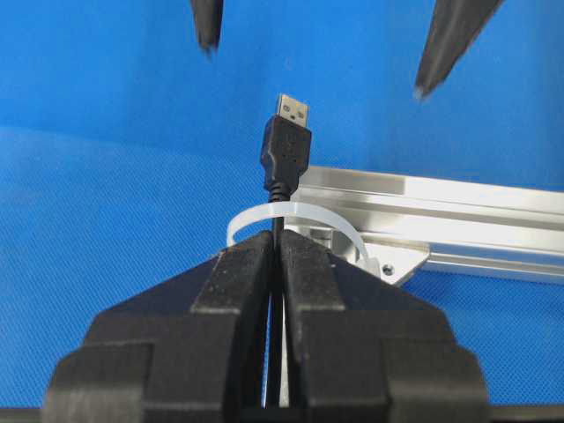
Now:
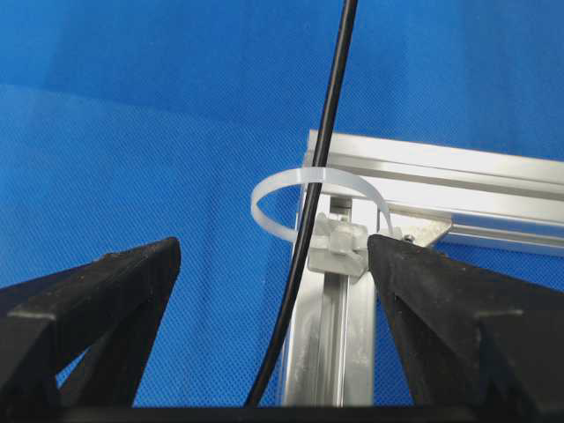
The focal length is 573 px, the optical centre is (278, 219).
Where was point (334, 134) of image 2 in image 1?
[312, 167]
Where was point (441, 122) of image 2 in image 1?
[420, 153]
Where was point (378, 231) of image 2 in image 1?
[357, 261]
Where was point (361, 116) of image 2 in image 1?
[342, 149]
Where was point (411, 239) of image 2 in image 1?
[390, 268]
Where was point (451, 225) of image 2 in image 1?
[429, 253]
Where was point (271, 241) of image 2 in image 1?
hidden
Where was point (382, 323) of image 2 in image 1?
hidden
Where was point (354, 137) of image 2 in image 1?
[333, 170]
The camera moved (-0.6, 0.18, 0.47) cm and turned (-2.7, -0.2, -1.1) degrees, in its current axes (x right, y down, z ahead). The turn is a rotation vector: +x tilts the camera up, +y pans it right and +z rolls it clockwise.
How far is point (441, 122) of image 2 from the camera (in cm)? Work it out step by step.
In image 1: (420, 153)
Lens distortion: small
Without the rotation = (420, 153) rotated by (2.7, 0.2, 1.1) degrees = (425, 128)
Shift in x = 425 - 441 = -16 px
Pixels from centre = 425 - 278 = 147 px
Depth = (focal length × move right - pixels from centre × move ahead) / shift = (573 × (-0.6) - 147 × 0.47) / (-16) = (-343.8 - 69.09) / (-16) = -412.89 / (-16) = 25.8 cm
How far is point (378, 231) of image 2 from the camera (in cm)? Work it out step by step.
In image 1: (357, 261)
Lens distortion: small
Without the rotation = (357, 261) rotated by (2.7, 0.2, 1.1) degrees = (358, 235)
Shift in x = 358 - 378 = -20 px
Pixels from centre = 358 - 278 = 80 px
Depth = (focal length × move right - pixels from centre × move ahead) / shift = (573 × (-0.6) - 80 × 0.47) / (-20) = (-343.8 - 37.6) / (-20) = -381.4 / (-20) = 19.1 cm
